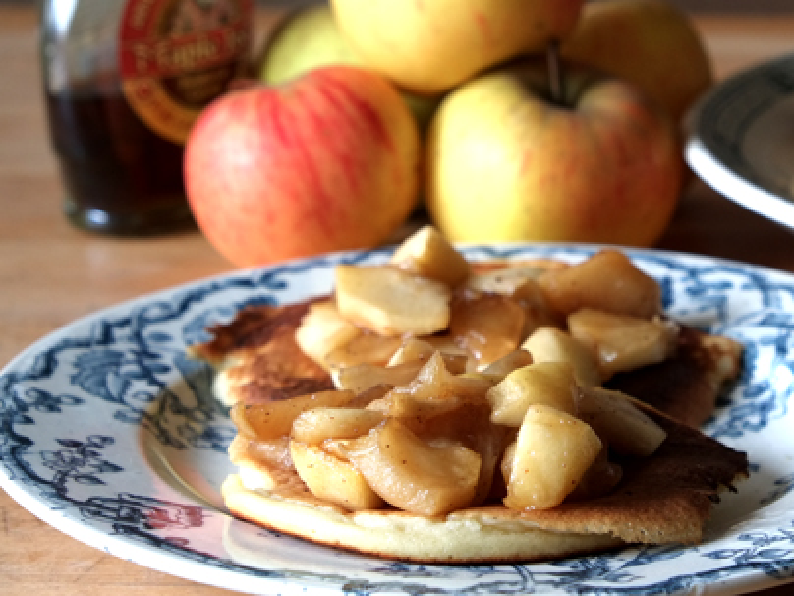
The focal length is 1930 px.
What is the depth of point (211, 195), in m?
0.593
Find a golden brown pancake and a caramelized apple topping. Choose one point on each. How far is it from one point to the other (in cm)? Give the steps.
Golden brown pancake: pixel (502, 530), depth ≈ 38.9 cm
Caramelized apple topping: pixel (468, 382), depth ≈ 41.0 cm
Gap across the image ≈ 2.9 cm
Depth gap = 41.0 - 38.9 = 2.1 cm
Straight-line distance = √(gap across the image² + depth gap²) = √(2.9² + 2.1²) = 3.6 cm
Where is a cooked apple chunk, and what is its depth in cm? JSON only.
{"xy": [415, 469], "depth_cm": 39.3}
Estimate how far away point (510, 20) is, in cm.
60.8
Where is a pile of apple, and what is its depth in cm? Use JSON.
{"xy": [453, 81], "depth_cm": 62.3}
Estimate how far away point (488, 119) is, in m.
0.593
